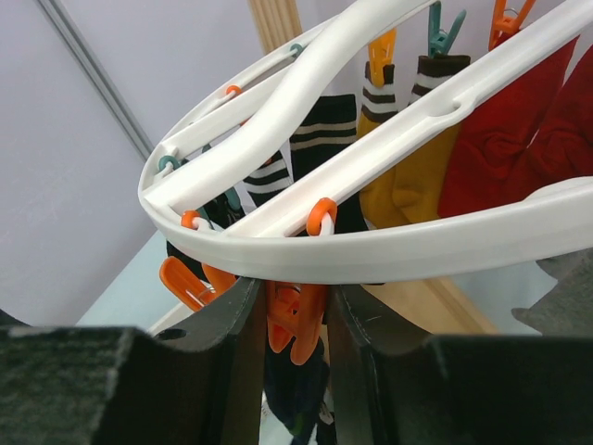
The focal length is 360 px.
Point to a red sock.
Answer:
(518, 138)

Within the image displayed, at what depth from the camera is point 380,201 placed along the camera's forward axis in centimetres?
38.3

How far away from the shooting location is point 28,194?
0.688 metres

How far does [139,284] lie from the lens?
808 millimetres

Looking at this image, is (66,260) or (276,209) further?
(66,260)

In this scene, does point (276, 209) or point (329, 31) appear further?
point (329, 31)

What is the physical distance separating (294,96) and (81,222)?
777 millimetres

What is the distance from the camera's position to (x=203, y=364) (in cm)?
4.4

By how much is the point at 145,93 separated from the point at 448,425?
2.835 feet

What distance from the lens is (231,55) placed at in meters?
0.621

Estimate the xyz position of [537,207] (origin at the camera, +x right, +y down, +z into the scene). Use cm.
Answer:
(5.6, -0.4, 8.4)

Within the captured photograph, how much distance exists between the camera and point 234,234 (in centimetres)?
11.9

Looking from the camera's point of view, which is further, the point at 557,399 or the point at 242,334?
the point at 242,334

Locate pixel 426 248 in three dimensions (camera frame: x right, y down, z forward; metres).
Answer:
(0.033, 0.006, 0.094)

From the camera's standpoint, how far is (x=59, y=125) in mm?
722

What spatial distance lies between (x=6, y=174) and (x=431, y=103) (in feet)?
2.589

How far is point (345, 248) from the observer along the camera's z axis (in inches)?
3.94

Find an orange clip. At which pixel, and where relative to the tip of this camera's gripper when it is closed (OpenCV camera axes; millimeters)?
(295, 320), offset (-1, 19, -14)

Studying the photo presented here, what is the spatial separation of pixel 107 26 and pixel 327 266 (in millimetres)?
786

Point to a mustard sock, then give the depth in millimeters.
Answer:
[408,191], 375 millimeters
